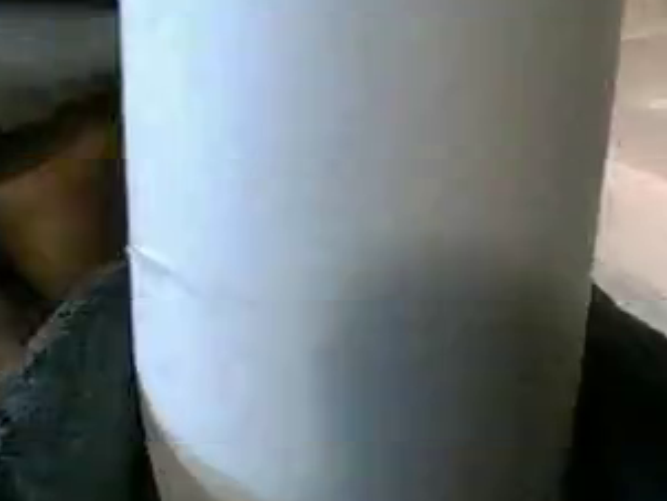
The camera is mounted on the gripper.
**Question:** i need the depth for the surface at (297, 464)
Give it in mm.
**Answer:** That's 70 mm.

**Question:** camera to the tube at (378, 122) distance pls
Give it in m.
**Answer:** Estimated at 0.062 m.

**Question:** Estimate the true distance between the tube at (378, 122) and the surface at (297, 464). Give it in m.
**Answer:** Straight line: 0.028 m.

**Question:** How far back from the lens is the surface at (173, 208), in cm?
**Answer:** It's 7.0 cm away.

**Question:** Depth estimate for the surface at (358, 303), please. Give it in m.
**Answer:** I'd say 0.066 m.

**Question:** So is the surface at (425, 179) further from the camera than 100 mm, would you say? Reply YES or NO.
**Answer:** NO

